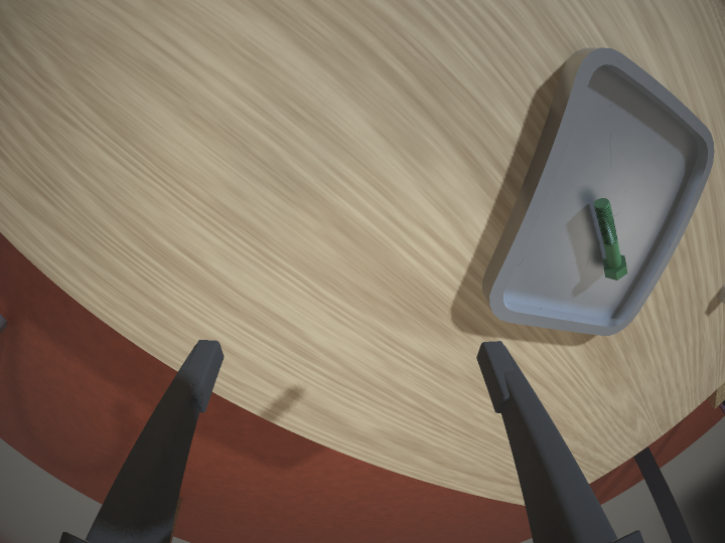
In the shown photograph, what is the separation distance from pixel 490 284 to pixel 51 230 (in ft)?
0.740

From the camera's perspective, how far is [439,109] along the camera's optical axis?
0.114m

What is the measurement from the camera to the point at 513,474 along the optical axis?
0.280 m

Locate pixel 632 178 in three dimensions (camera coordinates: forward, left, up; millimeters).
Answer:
(124, -128, 44)

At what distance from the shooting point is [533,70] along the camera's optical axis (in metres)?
0.105

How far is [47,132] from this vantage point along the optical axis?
104 mm

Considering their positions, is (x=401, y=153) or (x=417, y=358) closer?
(x=401, y=153)

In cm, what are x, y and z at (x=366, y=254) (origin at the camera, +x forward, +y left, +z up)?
(14.6, -0.1, 0.7)

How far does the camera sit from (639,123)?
0.109 meters

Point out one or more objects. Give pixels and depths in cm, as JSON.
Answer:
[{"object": "bolt", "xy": [610, 241], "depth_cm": 13.1}, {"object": "tray", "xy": [611, 161], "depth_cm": 12.0}]

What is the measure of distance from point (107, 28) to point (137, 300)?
0.438ft

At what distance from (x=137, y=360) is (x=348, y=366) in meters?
1.262

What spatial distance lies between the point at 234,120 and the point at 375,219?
6.8 cm

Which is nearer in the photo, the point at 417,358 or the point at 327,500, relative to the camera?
the point at 417,358

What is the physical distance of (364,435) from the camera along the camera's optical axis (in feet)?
0.724

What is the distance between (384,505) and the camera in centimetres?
180.7

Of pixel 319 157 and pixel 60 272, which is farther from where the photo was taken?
pixel 60 272

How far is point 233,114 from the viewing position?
112 millimetres
